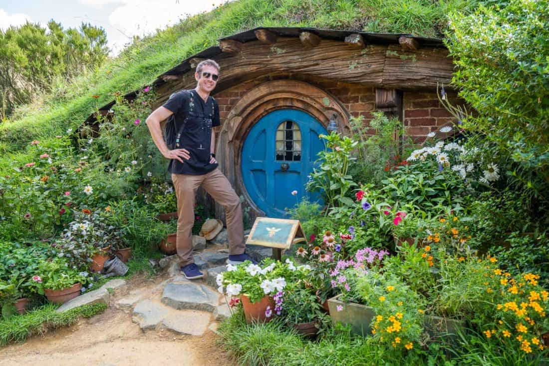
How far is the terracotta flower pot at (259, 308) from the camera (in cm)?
357.8
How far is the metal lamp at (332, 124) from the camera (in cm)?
533.8
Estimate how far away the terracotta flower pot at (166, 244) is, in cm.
576.6
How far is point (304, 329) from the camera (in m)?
3.371
